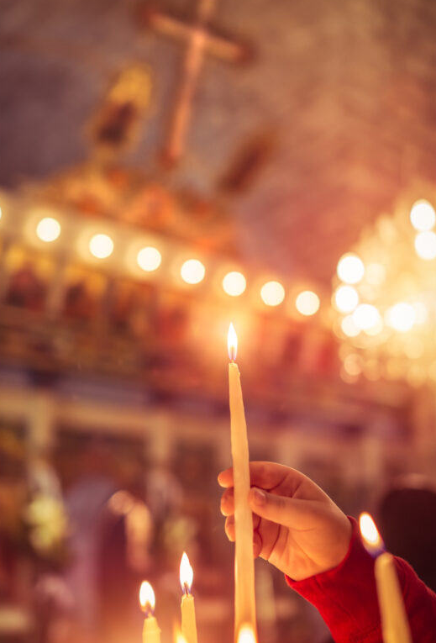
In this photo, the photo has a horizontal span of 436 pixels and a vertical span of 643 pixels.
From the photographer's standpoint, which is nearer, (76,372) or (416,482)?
(416,482)

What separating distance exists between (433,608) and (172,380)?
536 centimetres

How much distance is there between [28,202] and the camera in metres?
5.48

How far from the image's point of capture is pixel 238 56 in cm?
642

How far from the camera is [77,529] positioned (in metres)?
5.28

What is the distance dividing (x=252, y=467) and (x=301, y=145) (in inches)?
262

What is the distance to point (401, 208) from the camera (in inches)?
187

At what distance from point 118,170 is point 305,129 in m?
2.07

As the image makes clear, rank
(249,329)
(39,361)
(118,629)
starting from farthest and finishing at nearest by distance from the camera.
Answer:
(249,329) → (39,361) → (118,629)

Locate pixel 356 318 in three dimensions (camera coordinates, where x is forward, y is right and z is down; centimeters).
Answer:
(468, 95, -2)

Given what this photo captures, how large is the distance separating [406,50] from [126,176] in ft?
9.05

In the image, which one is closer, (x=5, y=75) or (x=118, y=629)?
(x=118, y=629)

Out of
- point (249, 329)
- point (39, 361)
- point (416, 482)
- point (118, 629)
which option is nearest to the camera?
point (416, 482)

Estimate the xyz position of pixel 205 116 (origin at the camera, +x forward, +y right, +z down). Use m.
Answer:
(6.96, -0.13, -2.08)

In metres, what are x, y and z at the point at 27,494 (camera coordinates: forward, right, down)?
(5.19, -1.48, 1.34)

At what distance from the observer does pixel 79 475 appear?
224 inches

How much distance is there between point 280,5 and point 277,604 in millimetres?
5422

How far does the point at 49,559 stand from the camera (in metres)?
4.91

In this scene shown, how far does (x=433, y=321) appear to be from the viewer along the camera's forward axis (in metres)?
4.21

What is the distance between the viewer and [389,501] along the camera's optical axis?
2.34 metres

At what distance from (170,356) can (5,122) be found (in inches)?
102

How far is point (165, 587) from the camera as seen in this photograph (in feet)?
14.9

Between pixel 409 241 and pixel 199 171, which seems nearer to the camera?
pixel 409 241
